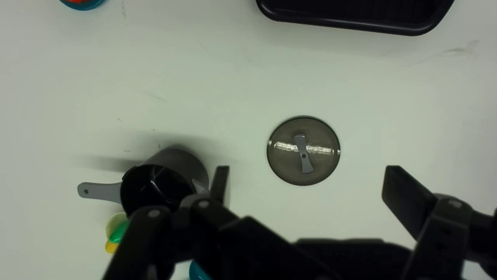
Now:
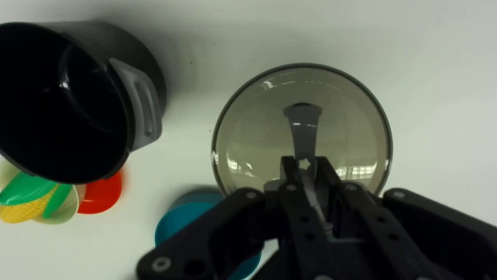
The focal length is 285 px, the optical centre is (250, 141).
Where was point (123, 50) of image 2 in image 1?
[194, 171]
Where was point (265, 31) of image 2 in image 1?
[264, 159]
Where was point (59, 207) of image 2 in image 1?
hidden
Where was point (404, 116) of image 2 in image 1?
[337, 207]
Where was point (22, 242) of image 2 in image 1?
[98, 266]
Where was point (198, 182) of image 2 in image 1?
hidden
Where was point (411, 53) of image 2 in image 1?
[338, 176]
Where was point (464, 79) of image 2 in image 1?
[366, 191]
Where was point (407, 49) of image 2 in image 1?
[336, 174]
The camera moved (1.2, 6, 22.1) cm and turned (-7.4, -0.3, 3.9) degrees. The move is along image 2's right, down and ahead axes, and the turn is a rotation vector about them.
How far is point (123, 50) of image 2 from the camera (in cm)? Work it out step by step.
Same point in image 1: (194, 171)
Lens distortion: small
With the camera's turn undone = (194, 171) rotated by (7.4, 0.3, -3.9) degrees = (197, 138)
Disparity in y = 138 - 50 = 88 px
Pixels from centre = 138 - 141 = -3 px
Depth = (focal length * move down - pixels from centre * move ahead) / disparity = (285 * 6 - (-3) * 22.1) / 88 = (1710 - (-66.3)) / 88 = 1776.3 / 88 = 20.2 cm
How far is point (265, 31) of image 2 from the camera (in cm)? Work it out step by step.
Same point in image 1: (264, 159)
Lens distortion: small
With the camera's turn undone = (264, 159) rotated by (7.4, 0.3, -3.9) degrees = (265, 121)
Disparity in y = 121 - 31 = 90 px
Pixels from centre = 121 - 141 = -20 px
Depth = (focal length * move down - pixels from centre * move ahead) / disparity = (285 * 6 - (-20) * 22.1) / 90 = (1710 - (-442)) / 90 = 2152 / 90 = 23.9 cm
